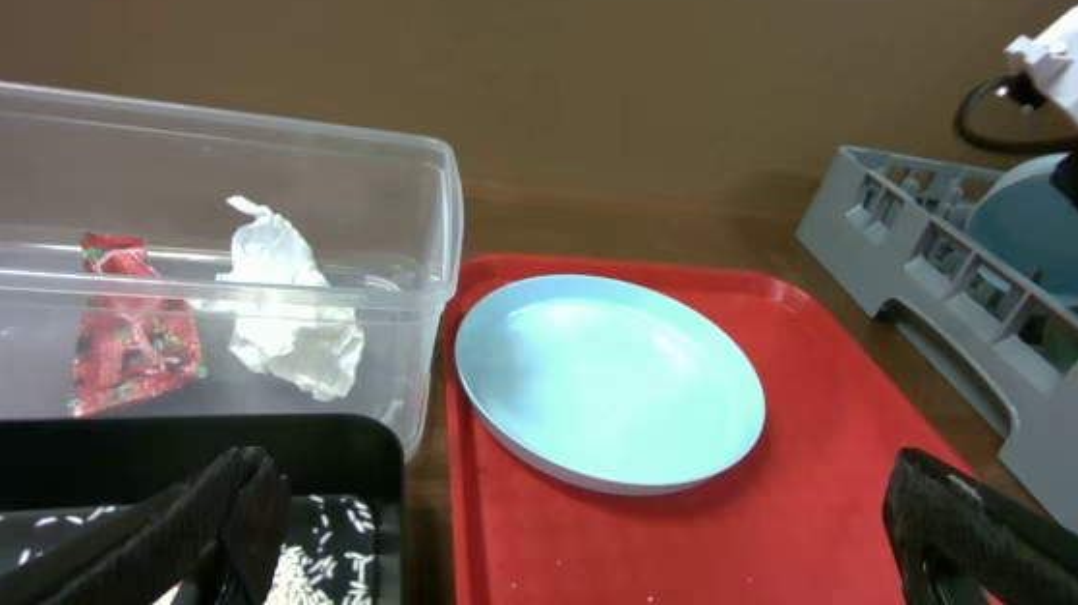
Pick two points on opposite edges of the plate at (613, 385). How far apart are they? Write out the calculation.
True size ≈ 18.1 cm
Opposite edges: (459, 336), (758, 435)
Size in pixels = √((758 − 459)² + (435 − 336)²) = 315 px
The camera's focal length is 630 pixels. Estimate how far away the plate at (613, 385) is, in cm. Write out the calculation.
Distance = focal length × true size ÷ size in pixels = 630 × 18.1 ÷ 315 = 36.2 cm
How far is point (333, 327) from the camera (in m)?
0.260
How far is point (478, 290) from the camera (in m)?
0.443
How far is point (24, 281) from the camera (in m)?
0.219
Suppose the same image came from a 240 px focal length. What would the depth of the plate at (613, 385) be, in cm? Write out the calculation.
Distance = focal length × true size ÷ size in pixels = 240 × 18.1 ÷ 315 = 13.8 cm
